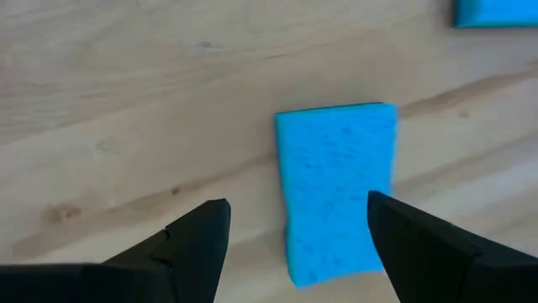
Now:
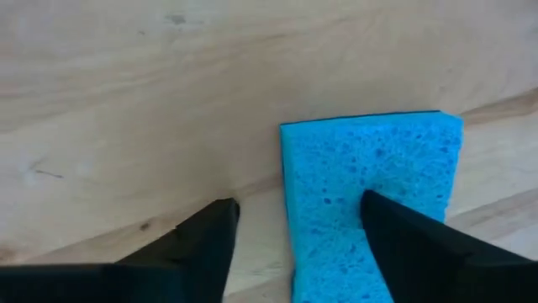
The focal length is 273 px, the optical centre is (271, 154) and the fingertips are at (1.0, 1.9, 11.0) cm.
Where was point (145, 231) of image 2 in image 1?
[176, 195]
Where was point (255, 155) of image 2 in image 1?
[255, 136]
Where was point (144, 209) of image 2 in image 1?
[175, 179]
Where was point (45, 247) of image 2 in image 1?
[103, 205]
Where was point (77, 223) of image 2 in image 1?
[126, 188]
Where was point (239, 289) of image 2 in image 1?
[242, 239]
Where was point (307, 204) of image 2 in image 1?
[296, 174]
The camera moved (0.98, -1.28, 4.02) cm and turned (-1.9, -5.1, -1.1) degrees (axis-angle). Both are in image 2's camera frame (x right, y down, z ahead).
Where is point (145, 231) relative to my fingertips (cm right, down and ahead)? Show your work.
Match in image 1: (176, 195)
Lens distortion: small
Without the rotation = (176, 195) rotated by (1.9, 5.1, 1.1) degrees = (202, 183)
Disparity in x = 202 - 145 = 57 px
Pixels from centre = 202 - 271 = -69 px
Depth = (focal length * move right - pixels from centre * move ahead) / disparity = (273 * 0.98 - (-69) * 4.02) / 57 = (267.54 - (-277.38)) / 57 = 544.92 / 57 = 9.6 cm
Right of the camera = (x - centre x) * depth / focal length = (145 - 271) * 9.6 / 273 = -4.4 cm
Down from the camera = (y - centre y) * depth / focal length = (231 - 154) * 9.6 / 273 = 2.7 cm
From the fingertips = (right, down, depth) - fingertips = (-4.4, 2.7, 9.6) - (1.0, 1.9, 11.0) = (-5.4, 0.8, -1.4) cm
Is that point where the fingertips would close? no
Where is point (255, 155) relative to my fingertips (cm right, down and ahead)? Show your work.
Match in image 1: (255, 136)
Lens distortion: small
Without the rotation = (255, 136) rotated by (1.9, 5.1, 1.1) degrees = (280, 127)
Disparity in y = 127 - 155 = -28 px
Pixels from centre = 127 - 154 = -27 px
Depth = (focal length * move down - pixels from centre * move ahead) / disparity = (273 * (-1.28) - (-27) * 4.02) / (-28) = (-349.44 - (-108.54)) / (-28) = -240.9 / (-28) = 8.6 cm
Right of the camera = (x - centre x) * depth / focal length = (255 - 271) * 8.6 / 273 = -0.5 cm
Down from the camera = (y - centre y) * depth / focal length = (155 - 154) * 8.6 / 273 = 0.0 cm
From the fingertips = (right, down, depth) - fingertips = (-0.5, 0.0, 8.6) - (1.0, 1.9, 11.0) = (-1.5, -1.9, -2.4) cm
Is that point where the fingertips would close? no
